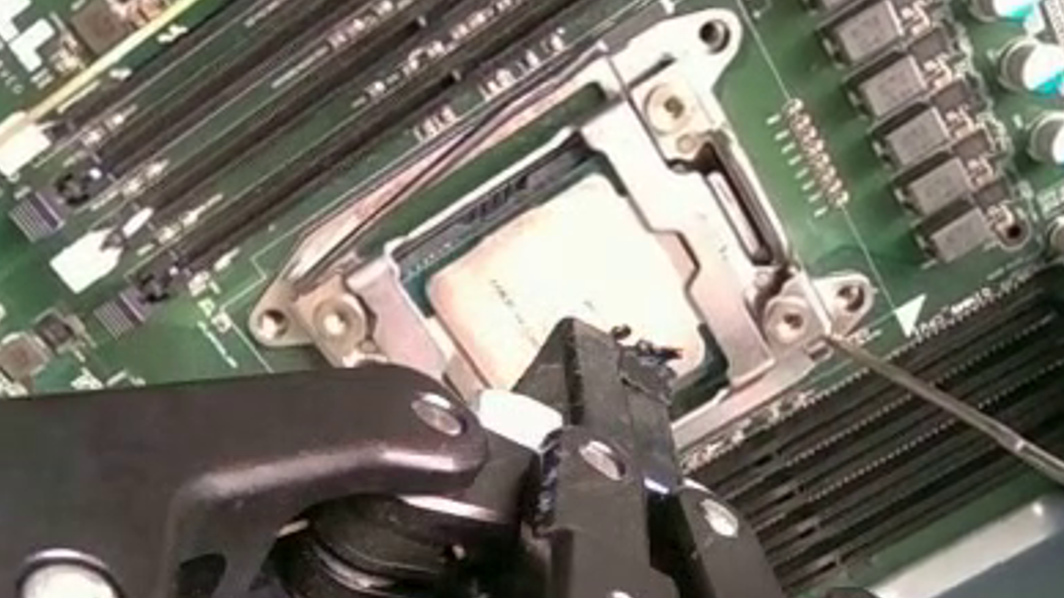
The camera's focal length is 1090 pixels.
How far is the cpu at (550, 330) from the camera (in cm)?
19.6
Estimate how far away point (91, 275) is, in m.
0.18
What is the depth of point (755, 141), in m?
0.19
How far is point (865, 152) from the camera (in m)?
0.20
